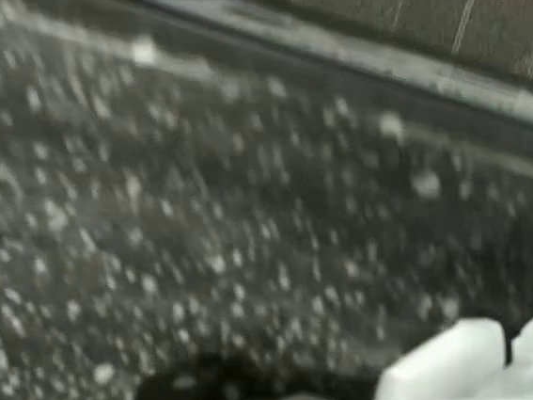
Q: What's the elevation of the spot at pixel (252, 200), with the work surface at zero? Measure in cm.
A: Its height is 0.0 centimeters.
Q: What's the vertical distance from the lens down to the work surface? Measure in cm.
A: It's 12.5 centimeters up.
